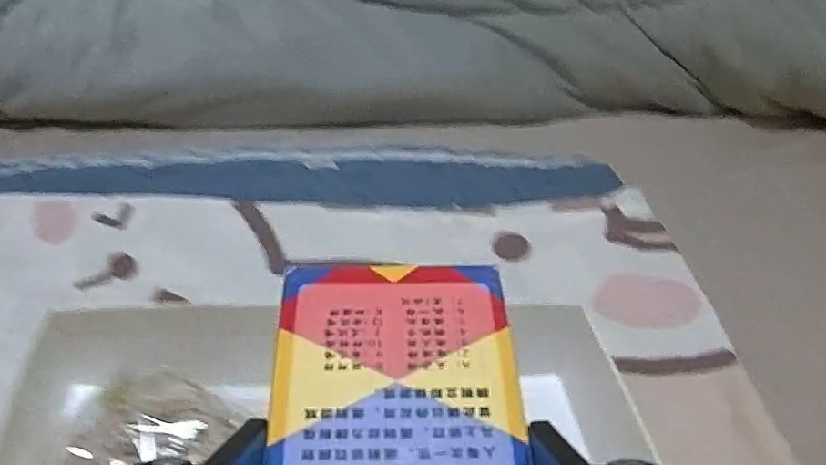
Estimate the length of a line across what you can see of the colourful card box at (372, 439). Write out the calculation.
Actual size ≈ 5.0 cm
Edges: (268, 439), (526, 439)
Size in the image = 526 − 268 = 258 px
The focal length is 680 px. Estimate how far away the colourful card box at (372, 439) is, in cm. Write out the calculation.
Depth = focal length × actual size / size in the image = 680 × 5.0 / 258 = 13.2 cm
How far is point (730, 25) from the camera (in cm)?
62.8
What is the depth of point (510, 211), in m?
0.48
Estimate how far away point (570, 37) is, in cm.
61.5
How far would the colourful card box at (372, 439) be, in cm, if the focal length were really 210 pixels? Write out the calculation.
Depth = focal length × actual size / size in the image = 210 × 5.0 / 258 = 4.1 cm
